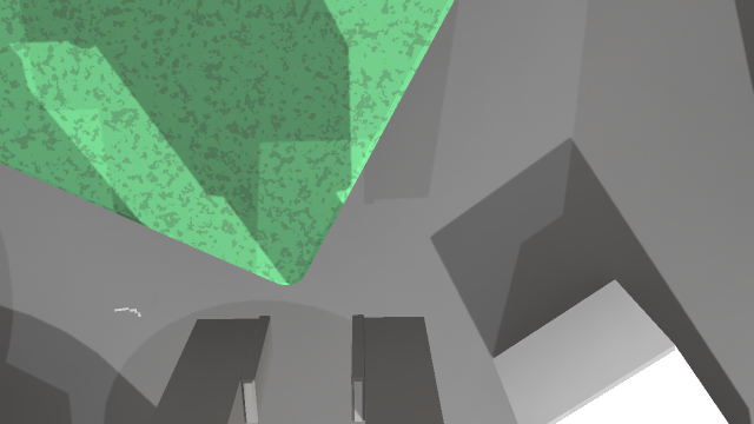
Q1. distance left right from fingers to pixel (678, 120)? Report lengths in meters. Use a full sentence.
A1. The sideways correction needed to align the end effector with pixel (678, 120) is 0.081 meters to the right.

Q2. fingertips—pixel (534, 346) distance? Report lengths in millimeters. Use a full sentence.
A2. Measured from the fingertips, pixel (534, 346) is 57 millimeters away.

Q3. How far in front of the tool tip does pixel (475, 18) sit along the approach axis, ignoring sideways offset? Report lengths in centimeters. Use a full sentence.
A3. The forward distance from the fingertips along the gripper's axis to pixel (475, 18) is 2.4 centimeters.

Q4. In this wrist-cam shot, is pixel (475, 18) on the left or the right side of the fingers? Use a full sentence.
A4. Horizontally, pixel (475, 18) is offset from the gripper to the right.

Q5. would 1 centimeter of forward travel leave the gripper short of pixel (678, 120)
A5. Yes

